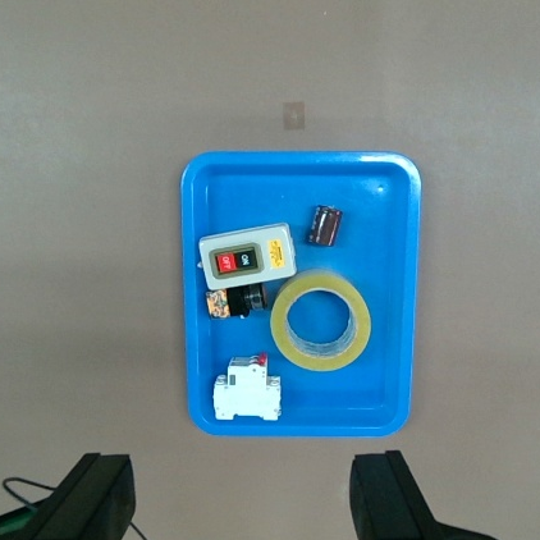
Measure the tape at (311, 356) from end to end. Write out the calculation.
Physical size ≈ 11.4 cm
Opposite edges: (320, 270), (320, 370)
Apparent size = 370 − 270 = 100 px
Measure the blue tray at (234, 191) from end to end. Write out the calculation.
Physical size ≈ 32.9 cm
Opposite edges: (301, 152), (301, 435)
Apparent size = 435 − 152 = 283 px
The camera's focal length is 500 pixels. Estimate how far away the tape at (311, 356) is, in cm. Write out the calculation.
Distance from the camera = focal length × physical size / apparent size = 500 × 11.4 / 100 = 57.0 cm
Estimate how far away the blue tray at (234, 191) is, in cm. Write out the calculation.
Distance from the camera = focal length × physical size / apparent size = 500 × 32.9 / 283 = 58.1 cm
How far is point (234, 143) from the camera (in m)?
0.564
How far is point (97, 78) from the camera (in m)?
0.554
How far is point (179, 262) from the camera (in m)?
0.591
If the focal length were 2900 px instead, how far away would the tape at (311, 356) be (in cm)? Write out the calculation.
Distance from the camera = focal length × physical size / apparent size = 2900 × 11.4 / 100 = 330.6 cm
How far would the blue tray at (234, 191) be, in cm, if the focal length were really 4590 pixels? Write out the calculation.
Distance from the camera = focal length × physical size / apparent size = 4590 × 32.9 / 283 = 533.6 cm
